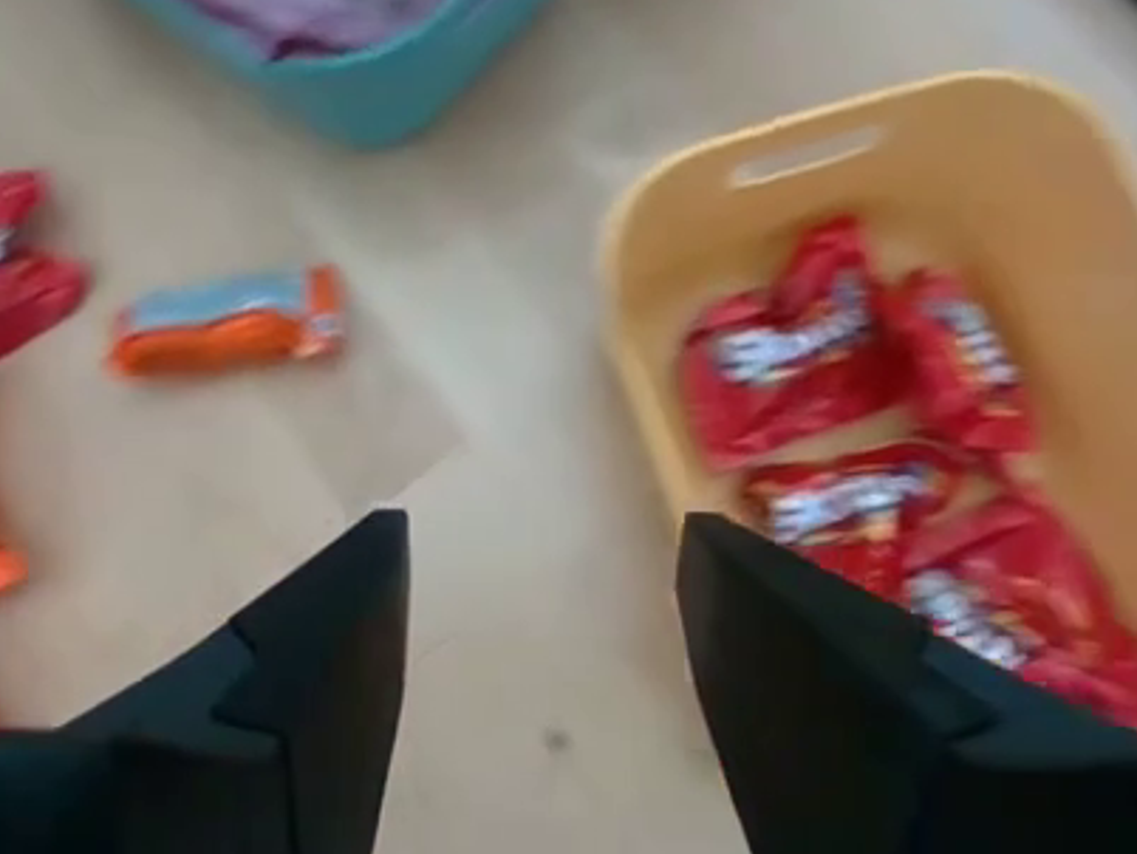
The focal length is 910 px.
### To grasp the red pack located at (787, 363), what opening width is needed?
2.6in

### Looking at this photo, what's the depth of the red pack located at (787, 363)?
11.3in

